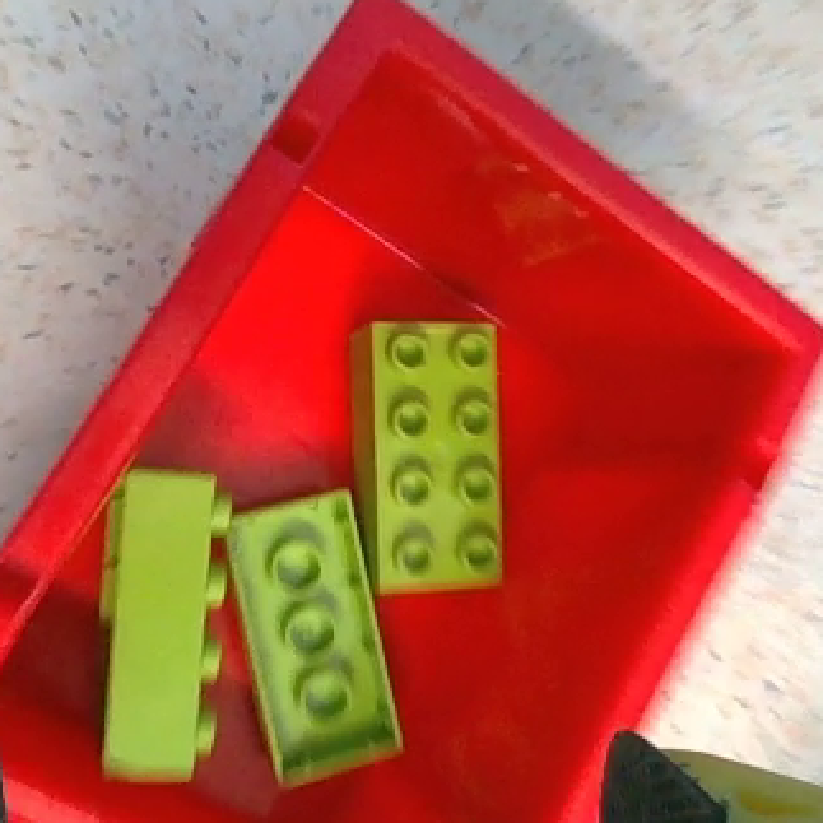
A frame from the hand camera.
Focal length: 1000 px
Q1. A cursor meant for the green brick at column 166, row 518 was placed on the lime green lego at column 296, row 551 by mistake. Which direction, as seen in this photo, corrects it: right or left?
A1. left

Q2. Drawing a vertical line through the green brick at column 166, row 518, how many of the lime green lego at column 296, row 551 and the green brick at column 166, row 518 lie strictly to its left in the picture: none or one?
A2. none

